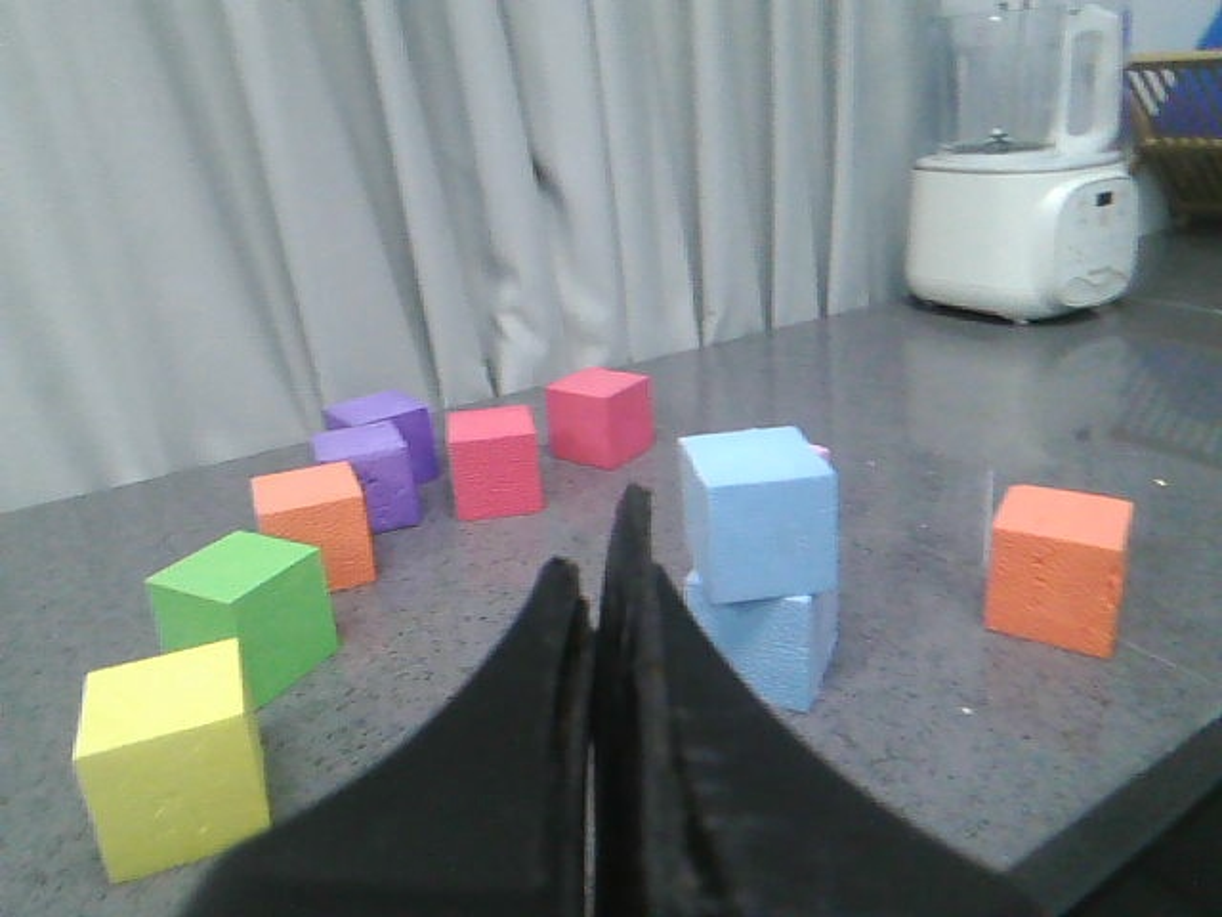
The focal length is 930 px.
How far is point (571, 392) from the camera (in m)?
0.725
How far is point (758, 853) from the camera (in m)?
0.061
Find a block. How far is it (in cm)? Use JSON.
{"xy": [167, 753], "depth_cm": 35.8}
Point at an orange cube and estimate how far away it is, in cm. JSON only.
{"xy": [312, 505], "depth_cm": 55.1}
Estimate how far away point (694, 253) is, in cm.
102.6
